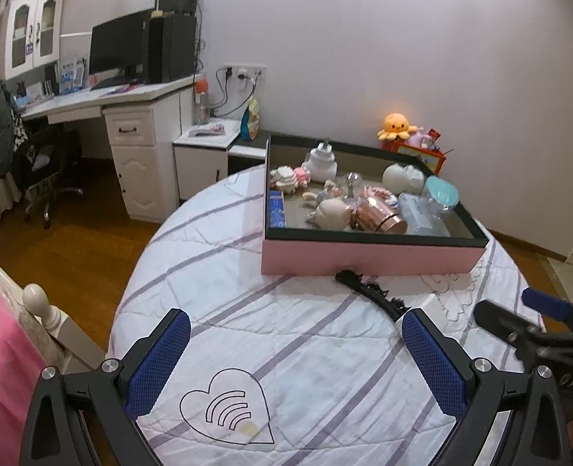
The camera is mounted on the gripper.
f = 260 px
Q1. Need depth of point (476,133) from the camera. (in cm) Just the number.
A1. 120.5

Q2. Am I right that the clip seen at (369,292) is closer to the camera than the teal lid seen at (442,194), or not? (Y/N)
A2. Y

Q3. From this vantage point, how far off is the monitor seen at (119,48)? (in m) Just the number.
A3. 0.973

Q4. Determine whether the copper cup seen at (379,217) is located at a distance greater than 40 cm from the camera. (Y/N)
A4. N

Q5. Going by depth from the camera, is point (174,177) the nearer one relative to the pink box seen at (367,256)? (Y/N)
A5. N

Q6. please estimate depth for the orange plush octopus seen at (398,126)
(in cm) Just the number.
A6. 114.6

